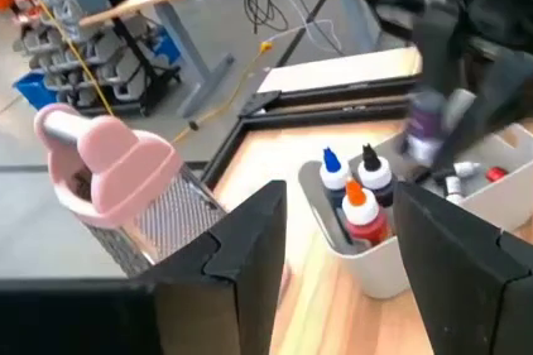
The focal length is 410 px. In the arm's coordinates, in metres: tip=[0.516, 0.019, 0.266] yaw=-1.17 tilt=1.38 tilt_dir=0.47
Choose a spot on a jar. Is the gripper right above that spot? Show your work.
Jar: at (430, 130)
Spot straight below the gripper: below the picture
Error right in the picture ~ 0.043 m
Error up in the picture ~ 0.122 m
Picture right, in the arm's axes = (cos(yaw), sin(yaw)) = (cos(-1.17), sin(-1.17)) = (0.390, -0.921)
Picture up, in the arm's axes = (-sin(yaw), cos(yaw)) = (0.921, 0.390)
Move = error right * picture right + error up * picture up = 0.043 * (0.390, -0.921) + 0.122 * (0.921, 0.390) = (0.129, 0.008) m
Target = tip + move = (0.516, 0.019) + (0.129, 0.008) = (0.645, 0.027) m
Distance to move = sqrt(0.129**2 + 0.008**2) = 0.129 m
Lined up (within 0.02 m)? 0.129 >= 0.02, so no
